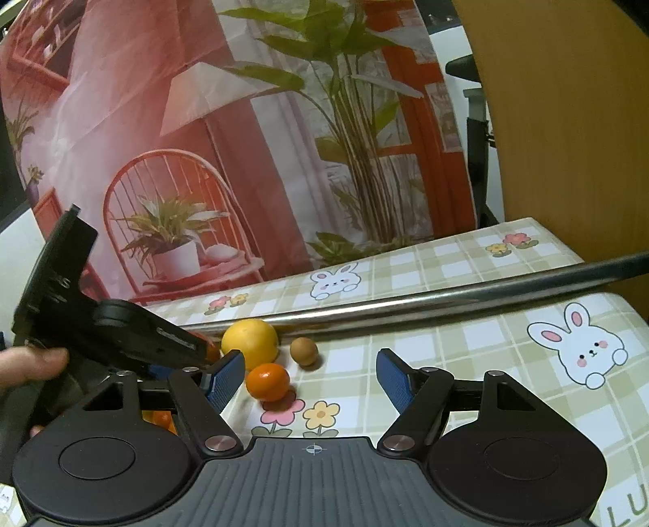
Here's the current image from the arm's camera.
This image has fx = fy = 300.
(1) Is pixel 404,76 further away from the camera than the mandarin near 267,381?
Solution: yes
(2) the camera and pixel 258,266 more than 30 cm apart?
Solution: yes
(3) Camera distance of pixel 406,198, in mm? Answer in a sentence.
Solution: Along the camera's viewing axis, pixel 406,198 is 579 mm out.
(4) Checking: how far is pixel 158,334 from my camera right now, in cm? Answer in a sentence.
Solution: From the viewpoint of this photo, pixel 158,334 is 17.1 cm away.
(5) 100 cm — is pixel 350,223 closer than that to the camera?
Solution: yes
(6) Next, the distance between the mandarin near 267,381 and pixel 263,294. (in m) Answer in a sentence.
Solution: Measured point to point, the mandarin near 267,381 and pixel 263,294 are 0.228 m apart.
